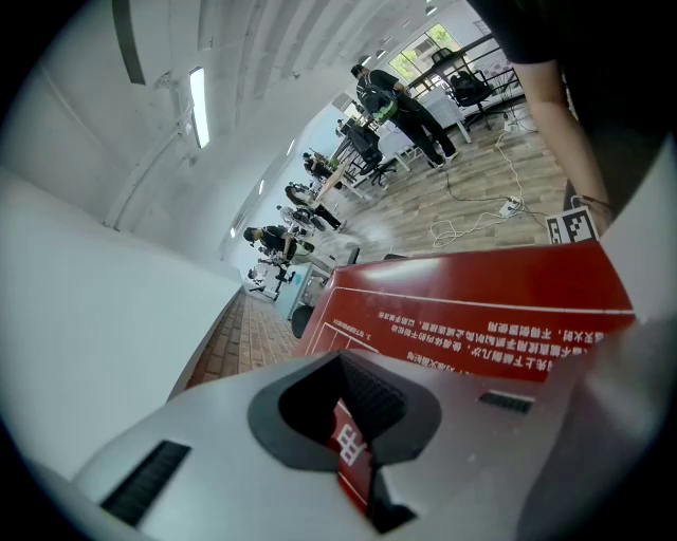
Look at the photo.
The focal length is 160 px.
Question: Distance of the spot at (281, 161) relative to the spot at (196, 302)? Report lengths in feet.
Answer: The vector from the spot at (196, 302) to the spot at (281, 161) has a length of 13.0 feet.

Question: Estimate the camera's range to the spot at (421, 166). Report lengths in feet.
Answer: From where the picture was taken, the spot at (421, 166) is about 6.5 feet away.

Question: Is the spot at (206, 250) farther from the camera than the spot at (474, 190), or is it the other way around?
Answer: Between the spot at (206, 250) and the spot at (474, 190), the one lying at greater depth is the spot at (206, 250).

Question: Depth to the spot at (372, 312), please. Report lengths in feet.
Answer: The range from the camera to the spot at (372, 312) is 0.4 feet.

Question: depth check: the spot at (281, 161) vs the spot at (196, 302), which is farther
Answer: Between the spot at (281, 161) and the spot at (196, 302), the object deeper in the scene is the spot at (281, 161).

